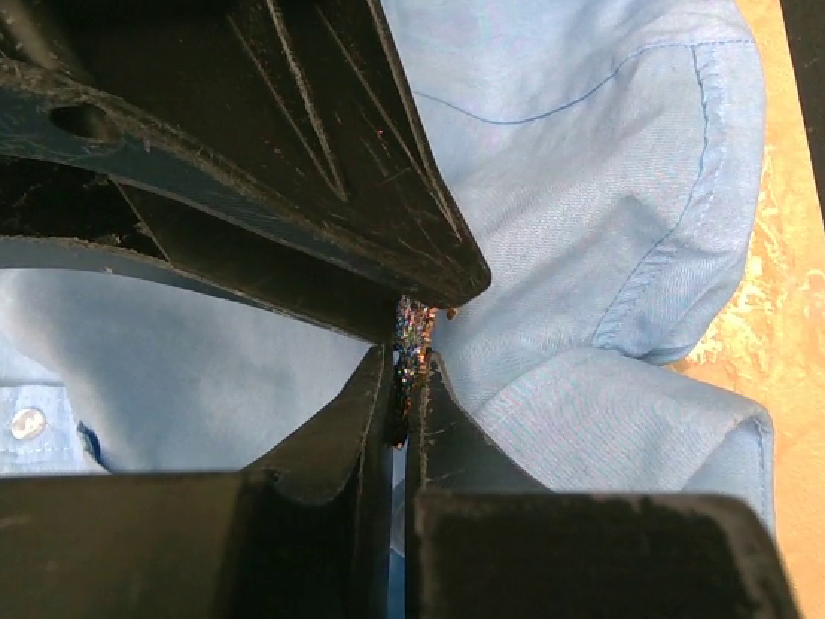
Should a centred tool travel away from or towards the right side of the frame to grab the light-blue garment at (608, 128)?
Towards.
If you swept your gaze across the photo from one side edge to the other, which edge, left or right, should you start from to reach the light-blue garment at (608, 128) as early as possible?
Right.
